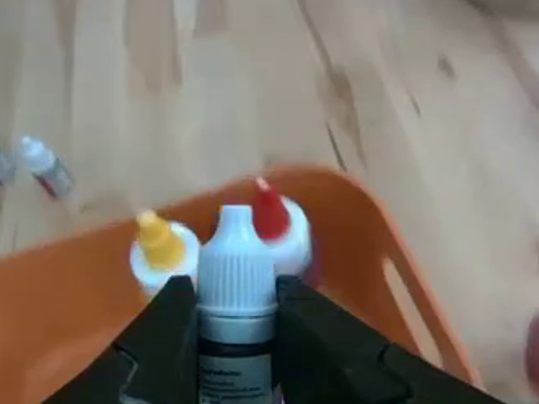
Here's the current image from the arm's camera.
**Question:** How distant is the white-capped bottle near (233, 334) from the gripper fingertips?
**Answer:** 0.016 m

